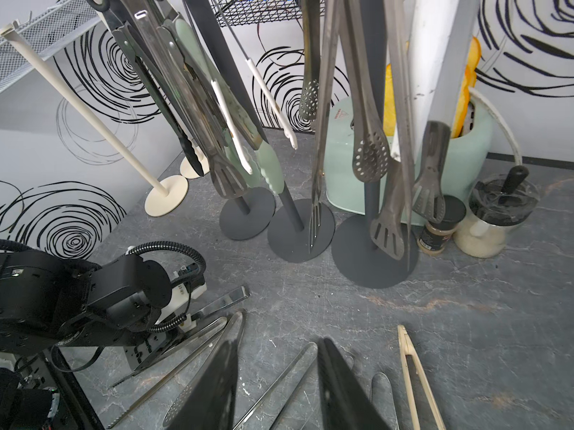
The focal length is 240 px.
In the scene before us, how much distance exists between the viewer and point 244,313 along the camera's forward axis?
43.2 cm

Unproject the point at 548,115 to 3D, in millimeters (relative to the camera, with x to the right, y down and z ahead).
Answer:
(422, -150, 409)

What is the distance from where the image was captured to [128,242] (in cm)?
61.8

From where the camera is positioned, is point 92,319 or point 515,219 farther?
point 515,219

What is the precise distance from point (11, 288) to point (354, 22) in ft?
1.11

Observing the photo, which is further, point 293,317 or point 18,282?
point 293,317

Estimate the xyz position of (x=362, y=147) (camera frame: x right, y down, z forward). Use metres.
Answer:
(0.061, -0.051, 0.200)

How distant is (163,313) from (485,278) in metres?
0.47

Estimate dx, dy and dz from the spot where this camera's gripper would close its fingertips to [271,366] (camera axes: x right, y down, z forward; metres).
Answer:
(-0.021, 0.170, 0.280)

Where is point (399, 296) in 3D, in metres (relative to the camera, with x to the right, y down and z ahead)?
(0.173, 0.117, 0.382)

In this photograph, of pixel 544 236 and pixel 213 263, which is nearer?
pixel 544 236

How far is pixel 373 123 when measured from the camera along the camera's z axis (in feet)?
0.62

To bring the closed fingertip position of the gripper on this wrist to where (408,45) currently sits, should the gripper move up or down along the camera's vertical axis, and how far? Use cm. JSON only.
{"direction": "up", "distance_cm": 13.8}

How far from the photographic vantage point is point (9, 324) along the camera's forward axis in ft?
0.65

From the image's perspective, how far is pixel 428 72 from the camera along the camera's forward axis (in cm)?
13.6

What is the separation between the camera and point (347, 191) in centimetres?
42.7

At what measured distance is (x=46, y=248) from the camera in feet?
2.00

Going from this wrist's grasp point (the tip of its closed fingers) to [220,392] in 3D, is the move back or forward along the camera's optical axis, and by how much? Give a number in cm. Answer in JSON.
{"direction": "back", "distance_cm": 2.7}

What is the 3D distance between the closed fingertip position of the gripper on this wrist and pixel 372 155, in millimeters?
167

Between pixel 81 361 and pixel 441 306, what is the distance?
667 millimetres

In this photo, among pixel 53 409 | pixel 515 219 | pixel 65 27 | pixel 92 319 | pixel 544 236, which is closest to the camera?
pixel 92 319

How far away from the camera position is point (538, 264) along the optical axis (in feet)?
1.17

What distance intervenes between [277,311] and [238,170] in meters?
0.24

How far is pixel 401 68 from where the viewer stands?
0.13 m

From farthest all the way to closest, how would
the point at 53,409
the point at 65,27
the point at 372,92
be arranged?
the point at 65,27, the point at 53,409, the point at 372,92

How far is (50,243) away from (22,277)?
1.817 ft

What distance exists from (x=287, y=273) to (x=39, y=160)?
65.5 cm
